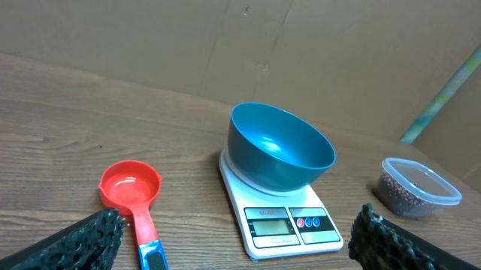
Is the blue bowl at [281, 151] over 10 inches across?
Nope
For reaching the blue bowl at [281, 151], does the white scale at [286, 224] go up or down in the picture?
up
